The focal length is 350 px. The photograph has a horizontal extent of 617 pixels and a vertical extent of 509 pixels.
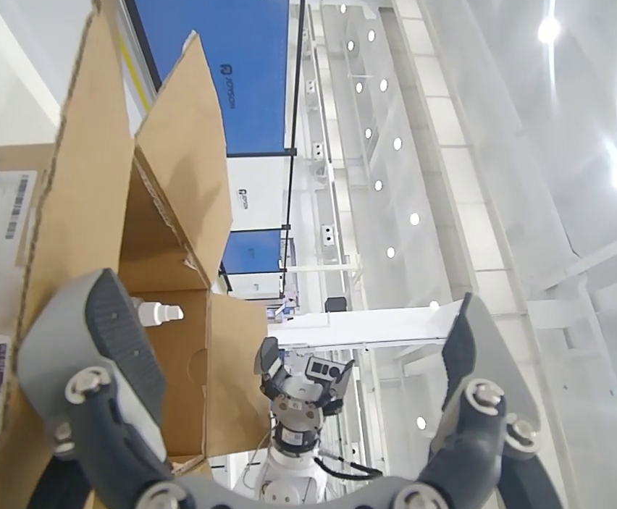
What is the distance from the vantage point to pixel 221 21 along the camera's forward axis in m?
2.134

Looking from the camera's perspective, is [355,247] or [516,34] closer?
[516,34]

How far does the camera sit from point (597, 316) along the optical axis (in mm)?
5218

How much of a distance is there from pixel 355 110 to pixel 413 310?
5215 millimetres

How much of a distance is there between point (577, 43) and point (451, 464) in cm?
655.5

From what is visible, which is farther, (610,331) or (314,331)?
(314,331)

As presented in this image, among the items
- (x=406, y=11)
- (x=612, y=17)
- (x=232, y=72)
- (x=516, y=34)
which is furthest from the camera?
(x=406, y=11)

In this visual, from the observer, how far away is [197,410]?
16.89 inches

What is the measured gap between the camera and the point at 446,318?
6.461m

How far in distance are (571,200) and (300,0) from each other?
5019 mm

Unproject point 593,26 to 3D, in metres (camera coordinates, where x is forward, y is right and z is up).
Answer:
(4.437, 3.690, 2.970)

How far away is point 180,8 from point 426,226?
5.976m

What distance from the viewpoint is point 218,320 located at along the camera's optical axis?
50.8cm

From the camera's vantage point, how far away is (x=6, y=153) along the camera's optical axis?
0.226m

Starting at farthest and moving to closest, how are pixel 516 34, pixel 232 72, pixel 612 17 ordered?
pixel 516 34, pixel 612 17, pixel 232 72

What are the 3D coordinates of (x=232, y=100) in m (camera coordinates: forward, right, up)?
(2.634, -0.573, 1.158)

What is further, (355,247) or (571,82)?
(355,247)

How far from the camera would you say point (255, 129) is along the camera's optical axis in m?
2.907

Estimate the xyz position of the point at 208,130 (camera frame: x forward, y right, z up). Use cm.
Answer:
(35.4, -10.1, 12.6)

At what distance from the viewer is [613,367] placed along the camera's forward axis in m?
4.848

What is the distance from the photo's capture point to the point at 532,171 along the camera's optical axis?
5.722 meters

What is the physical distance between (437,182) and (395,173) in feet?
3.455

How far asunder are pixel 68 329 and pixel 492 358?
10.9 centimetres
